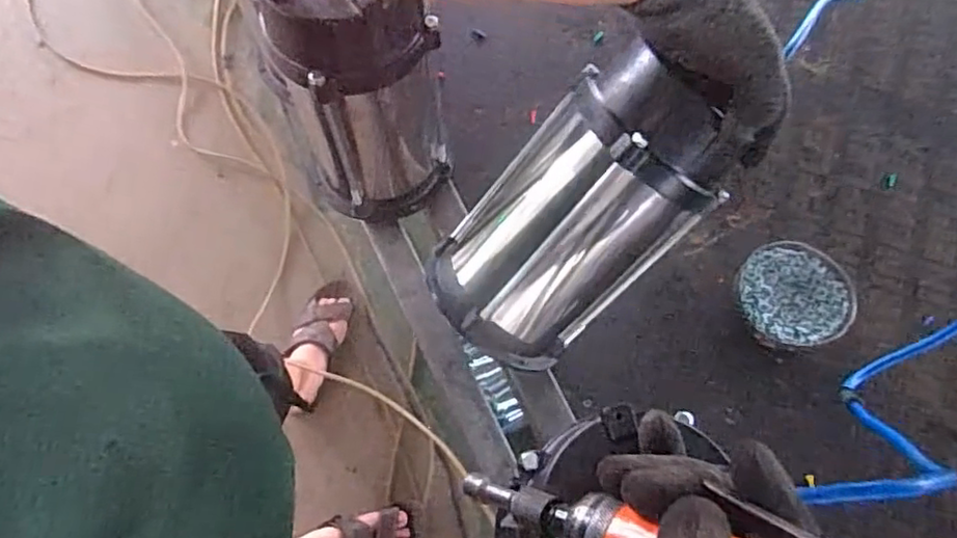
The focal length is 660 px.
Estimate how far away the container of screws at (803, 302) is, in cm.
64.7
